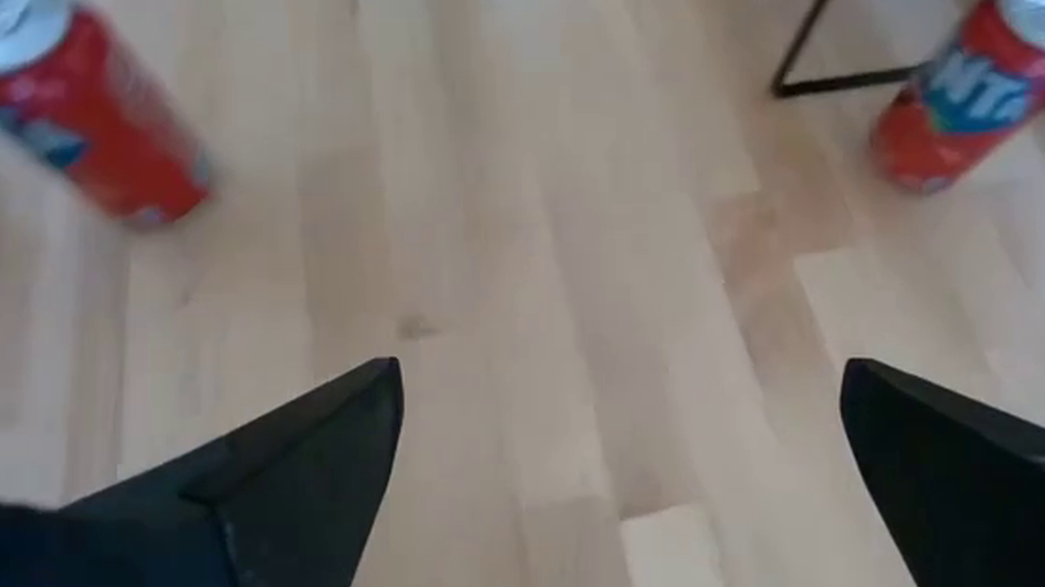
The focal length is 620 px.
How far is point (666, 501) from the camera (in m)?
0.31
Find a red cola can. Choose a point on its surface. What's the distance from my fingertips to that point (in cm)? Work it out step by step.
Where the fingertips would meet: pixel (629, 395), depth ~ 10.9 cm
Red cola can: pixel (61, 85), depth ~ 25.1 cm
Forward = object depth - fingertip depth = 25.1 - 10.9 = 14.2 cm
Right of the fingertips ~ -22.0 cm
Down from the fingertips ~ -10.3 cm
Total distance = sqrt(forward**2 + right**2 + down**2) = sqrt(14.2**2 + (-22.0)**2 + (-10.3)**2) = 28.1 cm
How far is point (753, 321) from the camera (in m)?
0.35
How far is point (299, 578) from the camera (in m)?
0.07
